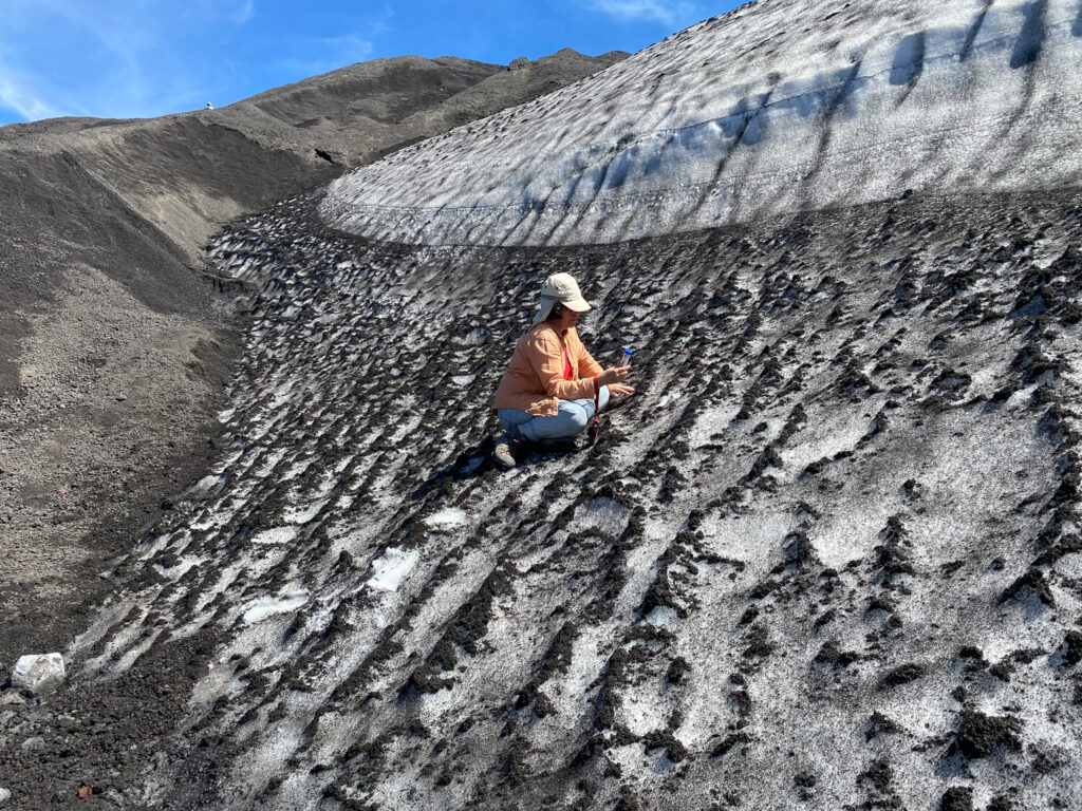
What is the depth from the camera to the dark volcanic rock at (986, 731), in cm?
277.7
